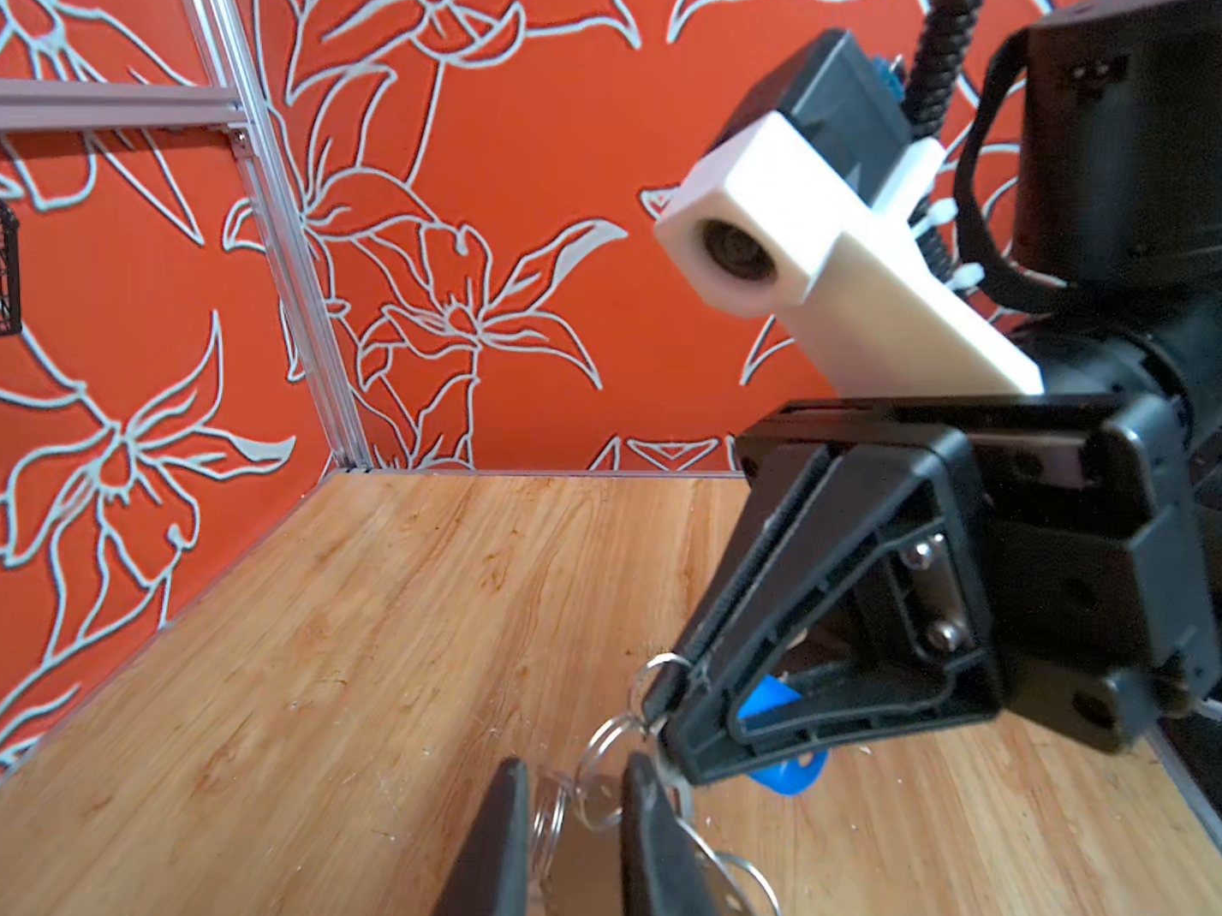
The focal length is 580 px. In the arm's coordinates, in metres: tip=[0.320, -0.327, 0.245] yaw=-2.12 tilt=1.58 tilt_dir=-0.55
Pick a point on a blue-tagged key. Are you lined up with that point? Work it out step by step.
Blue-tagged key: pixel (768, 698)
Where the gripper would land if lowered vertically: below the image
Gap right in the image ≈ 0.044 m
Gap up in the image ≈ 0.036 m
Image right, in the arm's axes = (cos(yaw), sin(yaw)) = (cos(-2.12), sin(-2.12)) = (-0.522, -0.853)
Image up, in the arm's axes = (-sin(yaw), cos(yaw)) = (0.853, -0.522)
Move = gap right × image right + gap up × image up = 0.044 × (-0.522, -0.853) + 0.036 × (0.853, -0.522) = (0.008, -0.056) m
New position = tip + move = (0.320, -0.327) + (0.008, -0.056) = (0.328, -0.383) m
Distance to move = √(0.008² + (-0.056)²) = 0.057 m
Lined up (within 0.02 m)? 0.057 ≥ 0.02, so no
